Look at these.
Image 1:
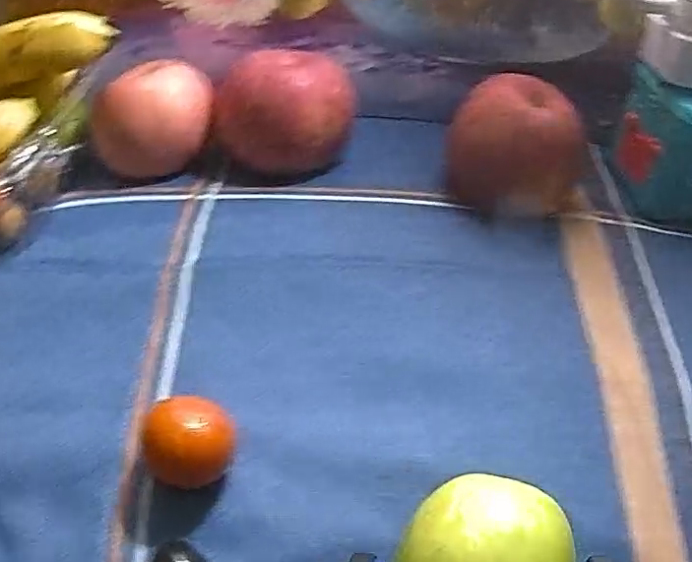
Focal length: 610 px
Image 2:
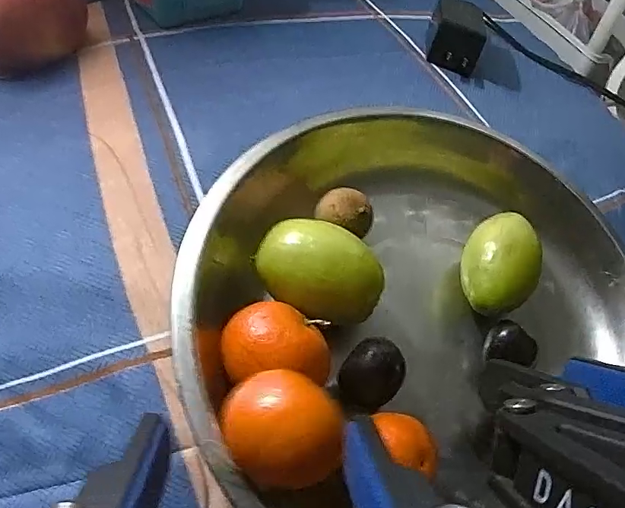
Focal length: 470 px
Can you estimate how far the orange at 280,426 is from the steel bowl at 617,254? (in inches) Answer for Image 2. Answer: Approximately 8.2 inches
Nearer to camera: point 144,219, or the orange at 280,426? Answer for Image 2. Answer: The orange at 280,426
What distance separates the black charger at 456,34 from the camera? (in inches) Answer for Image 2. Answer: Approximately 12.0 inches
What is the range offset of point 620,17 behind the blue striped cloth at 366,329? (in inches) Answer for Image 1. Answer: Approximately 2.5 inches
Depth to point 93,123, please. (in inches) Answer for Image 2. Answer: Approximately 9.2 inches
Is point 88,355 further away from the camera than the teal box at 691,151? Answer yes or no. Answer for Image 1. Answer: No
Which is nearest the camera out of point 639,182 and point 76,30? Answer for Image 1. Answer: Point 76,30
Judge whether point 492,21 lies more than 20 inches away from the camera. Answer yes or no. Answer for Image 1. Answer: No
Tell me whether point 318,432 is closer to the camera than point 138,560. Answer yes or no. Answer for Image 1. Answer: No
